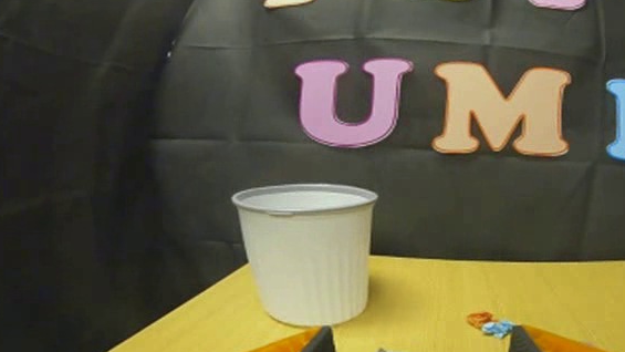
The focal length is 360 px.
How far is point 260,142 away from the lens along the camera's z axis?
0.780 m

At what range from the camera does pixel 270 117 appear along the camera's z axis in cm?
77.2

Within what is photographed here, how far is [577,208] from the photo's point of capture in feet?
1.901

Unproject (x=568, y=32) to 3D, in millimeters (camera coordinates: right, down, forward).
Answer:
(526, -381, 569)

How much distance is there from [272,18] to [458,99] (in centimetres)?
48.7

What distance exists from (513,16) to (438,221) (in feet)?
1.785

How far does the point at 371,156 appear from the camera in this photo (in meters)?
0.709

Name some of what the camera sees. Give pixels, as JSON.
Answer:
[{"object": "wooden bench", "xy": [584, 299]}, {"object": "white garbage bin", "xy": [304, 256]}]

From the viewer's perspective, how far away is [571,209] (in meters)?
0.584

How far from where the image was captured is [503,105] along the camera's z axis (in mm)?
623

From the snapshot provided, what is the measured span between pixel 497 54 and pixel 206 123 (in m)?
0.673

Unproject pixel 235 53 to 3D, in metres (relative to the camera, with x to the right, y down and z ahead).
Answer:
(-0.204, -0.326, 0.799)

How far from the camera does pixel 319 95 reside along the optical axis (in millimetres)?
738

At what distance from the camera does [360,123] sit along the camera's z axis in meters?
0.715

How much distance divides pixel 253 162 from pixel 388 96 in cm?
33.2
